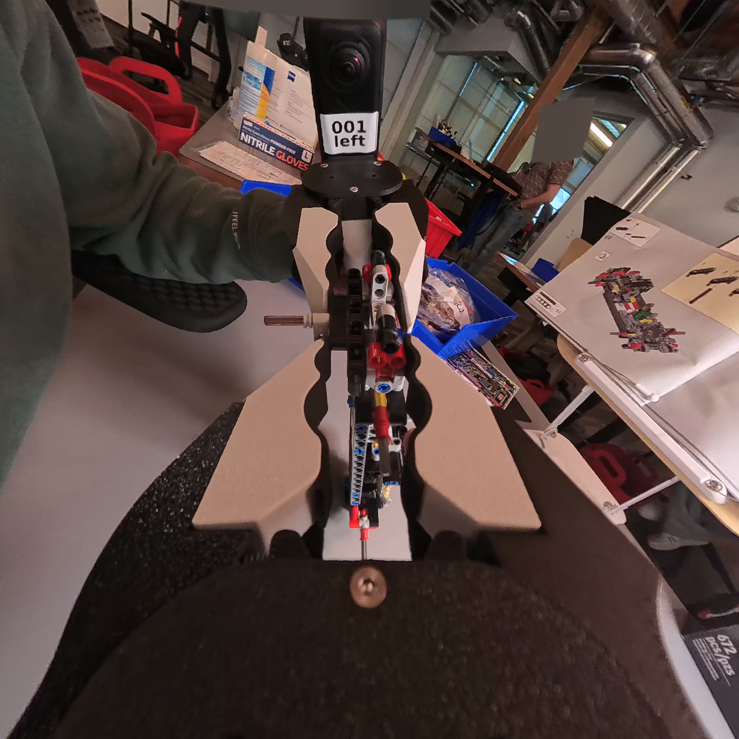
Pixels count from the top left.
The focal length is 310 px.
I'd like the distance from the camera to the spot at (425, 408).
[A] 0.2 ft [B] 0.3 ft [C] 1.1 ft [D] 0.6 ft
B
In this picture, how far from the camera is the spot at (551, 252)?
[A] 16.1 ft [B] 10.0 ft [C] 25.8 ft
A
Give an estimate of the distance between the spot at (425, 408) and the spot at (504, 259).
[A] 11.6 ft [B] 8.0 ft
B
Distance from the spot at (651, 10) to the spot at (188, 669)?
[A] 1.6 ft [B] 3.6 ft [C] 7.8 ft [D] 17.1 ft
D
Of the spot at (188, 669) and the spot at (651, 10), which is a longer way from the camera?
[A] the spot at (651, 10) [B] the spot at (188, 669)
A
please estimate depth for the spot at (92, 521)
[A] 1.9 ft [B] 1.1 ft [C] 3.1 ft [D] 0.7 ft
D
dist the spot at (92, 521) to the spot at (551, 252)?
[A] 36.5 ft [B] 19.5 ft [C] 68.4 ft [D] 10.4 ft
B
